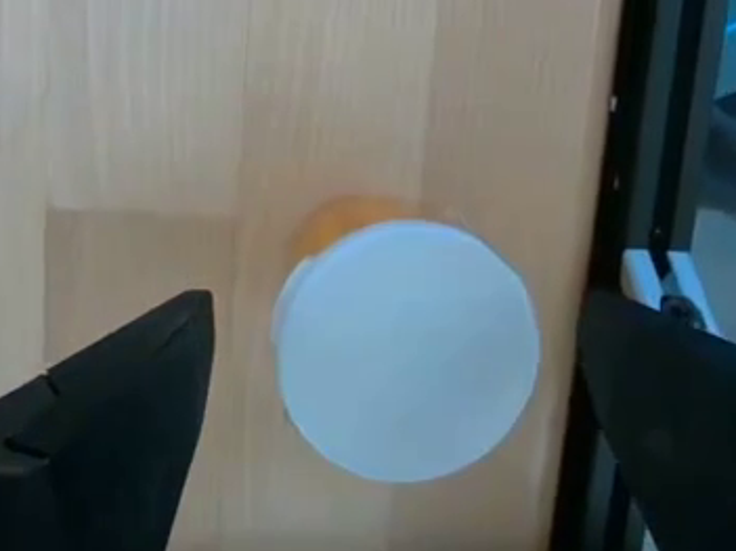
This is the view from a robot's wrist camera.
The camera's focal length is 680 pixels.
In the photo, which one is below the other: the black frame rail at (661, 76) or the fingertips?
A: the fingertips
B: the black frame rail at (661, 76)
A
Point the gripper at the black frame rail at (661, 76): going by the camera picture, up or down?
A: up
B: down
A
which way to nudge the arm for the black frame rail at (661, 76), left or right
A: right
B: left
A
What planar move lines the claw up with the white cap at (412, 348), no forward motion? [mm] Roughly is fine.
right: 3 mm and down: 3 mm
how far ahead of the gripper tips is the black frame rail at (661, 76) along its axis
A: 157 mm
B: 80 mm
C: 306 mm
B
